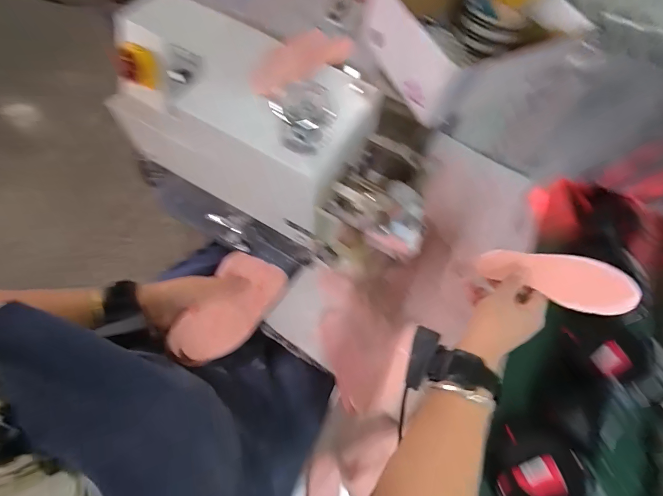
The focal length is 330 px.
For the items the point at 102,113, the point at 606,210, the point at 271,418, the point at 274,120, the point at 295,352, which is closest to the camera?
the point at 274,120

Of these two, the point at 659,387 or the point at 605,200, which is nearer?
the point at 659,387

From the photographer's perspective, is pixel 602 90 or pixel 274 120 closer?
pixel 274 120

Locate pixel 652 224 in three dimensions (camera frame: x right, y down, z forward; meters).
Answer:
(0.683, -0.050, 0.706)

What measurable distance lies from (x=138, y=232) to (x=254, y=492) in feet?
4.544

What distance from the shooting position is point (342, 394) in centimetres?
53.4

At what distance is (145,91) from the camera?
0.499m

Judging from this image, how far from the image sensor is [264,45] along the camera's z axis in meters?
0.477

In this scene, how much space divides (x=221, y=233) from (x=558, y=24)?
61.8 cm

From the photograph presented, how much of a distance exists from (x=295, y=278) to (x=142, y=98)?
14.68 inches

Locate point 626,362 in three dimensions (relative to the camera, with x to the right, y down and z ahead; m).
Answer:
(0.493, 0.192, 0.553)

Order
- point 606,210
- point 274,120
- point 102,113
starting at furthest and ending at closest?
point 102,113
point 606,210
point 274,120

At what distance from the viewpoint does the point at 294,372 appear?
55.8 cm

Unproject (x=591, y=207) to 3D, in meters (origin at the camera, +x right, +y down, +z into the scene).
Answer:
(0.563, -0.088, 0.718)

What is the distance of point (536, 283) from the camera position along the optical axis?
1.349 feet

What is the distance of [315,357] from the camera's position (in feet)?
1.828

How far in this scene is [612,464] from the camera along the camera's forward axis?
570 millimetres

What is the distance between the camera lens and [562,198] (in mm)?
727

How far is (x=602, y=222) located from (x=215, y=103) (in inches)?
31.33

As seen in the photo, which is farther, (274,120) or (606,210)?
(606,210)

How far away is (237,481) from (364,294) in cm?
35.4

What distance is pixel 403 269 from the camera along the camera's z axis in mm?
620

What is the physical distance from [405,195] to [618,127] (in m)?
0.443
